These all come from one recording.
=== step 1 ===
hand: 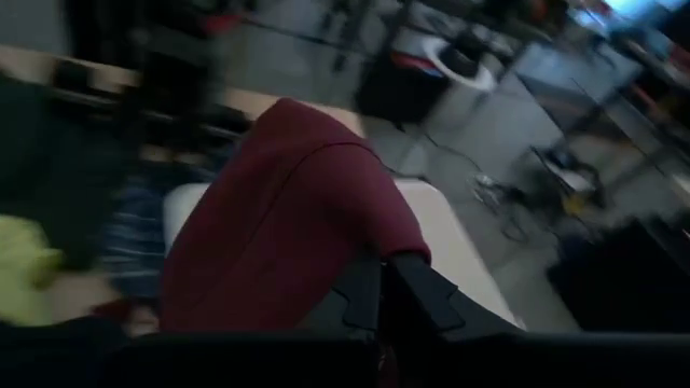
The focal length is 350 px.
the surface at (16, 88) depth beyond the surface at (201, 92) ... 5.8 centimeters
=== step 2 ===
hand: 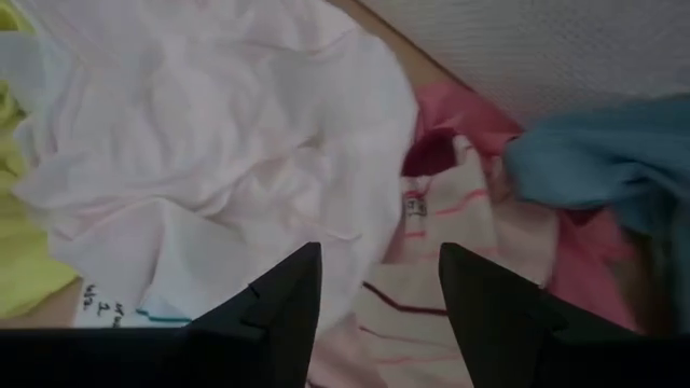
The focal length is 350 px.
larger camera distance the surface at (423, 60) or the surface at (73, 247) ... the surface at (423, 60)
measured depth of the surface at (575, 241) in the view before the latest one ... 220.9 centimeters
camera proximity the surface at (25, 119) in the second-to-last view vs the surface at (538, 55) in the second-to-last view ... the surface at (25, 119) in the second-to-last view
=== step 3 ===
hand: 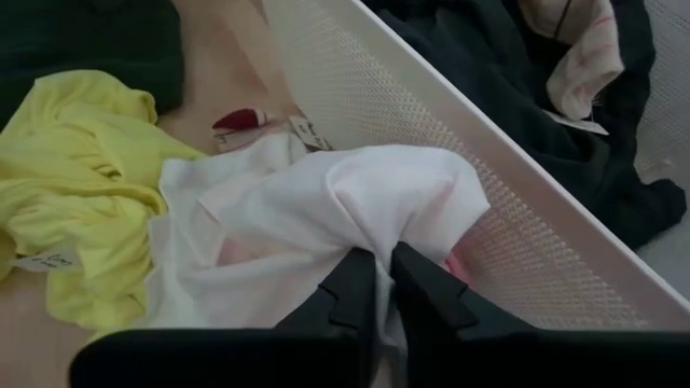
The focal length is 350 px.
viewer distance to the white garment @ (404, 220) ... 10.5 centimeters
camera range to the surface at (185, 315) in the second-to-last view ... 17.9 centimeters
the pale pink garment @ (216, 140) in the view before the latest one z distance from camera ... 18.7 centimeters
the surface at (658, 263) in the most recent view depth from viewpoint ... 23.2 centimeters
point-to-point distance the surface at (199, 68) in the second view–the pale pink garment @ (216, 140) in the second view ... 4.3 centimeters
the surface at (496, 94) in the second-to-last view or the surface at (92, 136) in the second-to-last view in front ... the surface at (92, 136) in the second-to-last view
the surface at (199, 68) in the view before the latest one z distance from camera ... 19.3 centimeters
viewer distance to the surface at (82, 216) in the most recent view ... 26.2 centimeters
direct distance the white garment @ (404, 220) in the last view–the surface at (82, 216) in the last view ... 26.8 centimeters
